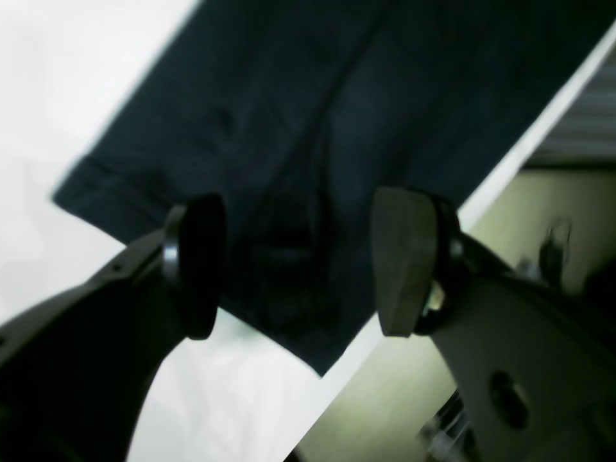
closest to lens, pixel (101, 246) or pixel (552, 42)	pixel (101, 246)
pixel (297, 151) distance from lens	20.6 centimetres
distance pixel (572, 74) to the T-shirt near (299, 129)	19.6 centimetres
